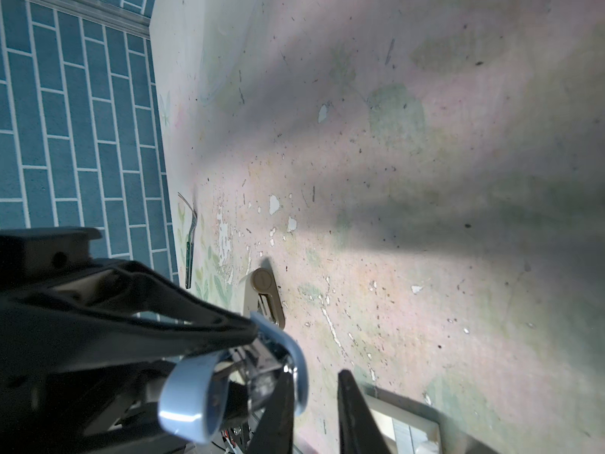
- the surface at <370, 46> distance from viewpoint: 16 centimeters
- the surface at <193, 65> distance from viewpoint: 42 centimeters
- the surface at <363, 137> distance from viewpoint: 17 centimeters
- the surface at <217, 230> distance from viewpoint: 40 centimeters
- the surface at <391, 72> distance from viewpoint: 15 centimeters
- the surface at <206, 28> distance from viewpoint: 37 centimeters
